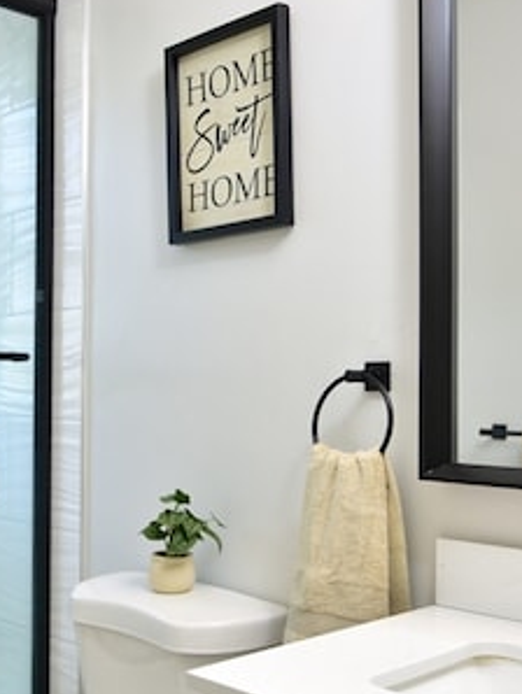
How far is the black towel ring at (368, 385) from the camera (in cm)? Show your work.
Edges: (380, 376), (380, 454)
Real size ≈ 12.0 cm
Size in pixels = 454 − 376 = 78 px
Focal length ≈ 930 px
Distance = focal length × real size ÷ size in pixels = 930 × 12.0 ÷ 78 = 143.1 cm
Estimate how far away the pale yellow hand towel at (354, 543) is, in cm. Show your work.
Edges: (323, 442), (297, 639)
Real size ≈ 29.1 cm
Size in pixels = √((323 − 297)² + (639 − 442)²) = 199 px
Distance = focal length × real size ÷ size in pixels = 930 × 29.1 ÷ 199 = 136.0 cm
